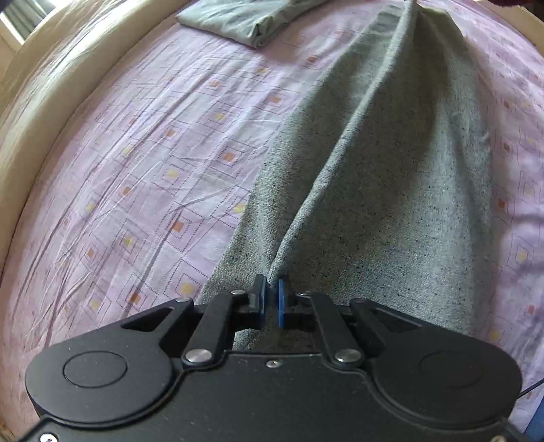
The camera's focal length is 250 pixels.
* **camera range gap point (94, 81) over point (268, 121) (inches):** 4.0
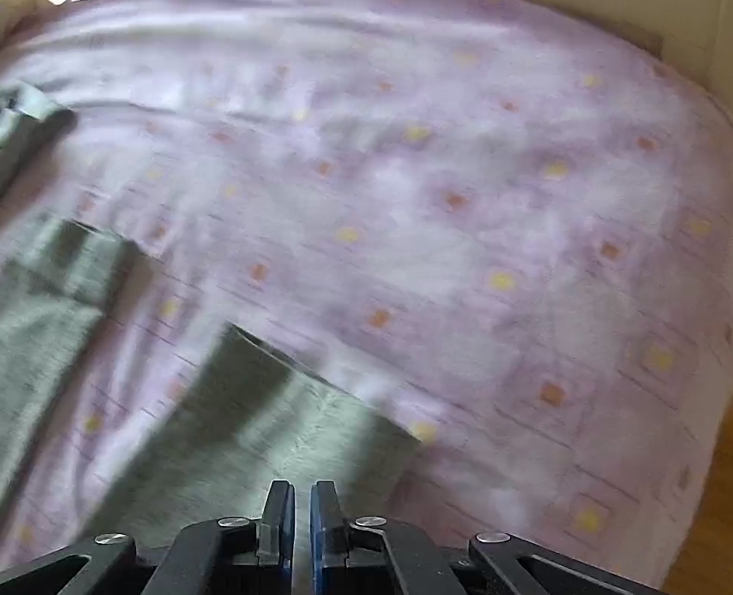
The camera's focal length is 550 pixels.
* **camera range gap point (43, 83) over point (10, 238) (inches):** 5.4
